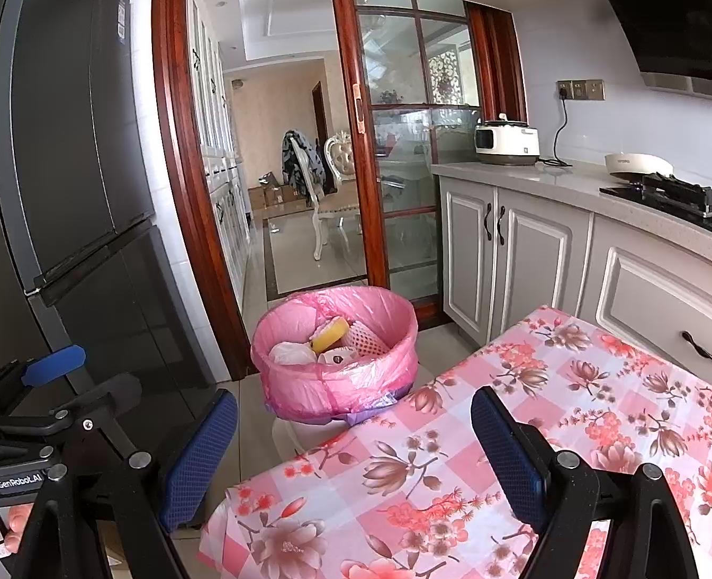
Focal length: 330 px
The estimated depth of the table located at (618, 381) from the camera is 0.34 meters.
Of the surface at (259, 250) and the surface at (594, 121), the camera is farther from the surface at (259, 250).
Between the surface at (571, 318) and the surface at (335, 159), the one that lies farther from the camera is the surface at (335, 159).
